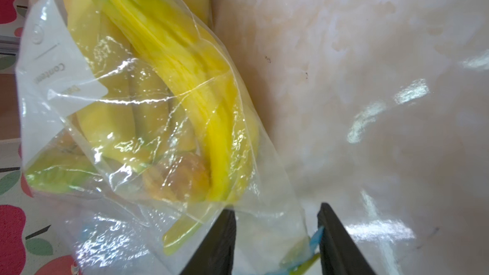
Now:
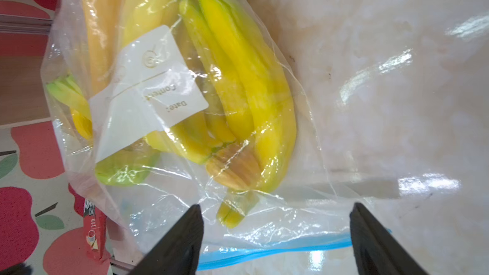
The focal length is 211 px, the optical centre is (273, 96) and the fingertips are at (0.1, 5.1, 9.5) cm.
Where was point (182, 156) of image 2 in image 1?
[116, 160]
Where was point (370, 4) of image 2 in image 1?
out of view
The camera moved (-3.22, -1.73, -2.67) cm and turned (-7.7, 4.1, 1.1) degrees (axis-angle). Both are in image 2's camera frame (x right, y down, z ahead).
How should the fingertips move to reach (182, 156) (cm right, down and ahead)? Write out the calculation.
In image 1: (116, 160)
Lens distortion: small
With the camera's turn undone = (116, 160) rotated by (7.7, -4.1, -1.1) degrees = (98, 136)
Shift in x = 98 − 182 = -84 px
Pixels from centre = 98 − 273 = -175 px
Depth = (focal length × move right − pixels from centre × move ahead) / shift = (211 × (-3.22) − (-175) × (-2.67)) / (-84) = (-679.42 − 467.25) / (-84) = -1146.67 / (-84) = 13.7 cm
Right of the camera ≈ -5.9 cm
Down from the camera ≈ 3.6 cm
Offset = (right, down, depth) − fingertips = (-5.9, 3.6, 13.7) − (0.1, 5.1, 9.5) = (-6.0, -1.5, 4.2) cm
Between the fingers? no
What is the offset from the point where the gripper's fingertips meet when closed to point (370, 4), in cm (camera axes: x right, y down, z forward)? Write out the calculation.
In image 1: out of view, so can't triangulate
Depth by eye ≈ 14.2 cm
Right of the camera ≈ 6.5 cm
Down from the camera ≈ -5.8 cm
Offset = (right, down, depth) − fingertips = (6.5, -5.8, 14.2) − (0.1, 5.1, 9.5) = (6.4, -10.9, 4.7) cm
Between the fingers? no
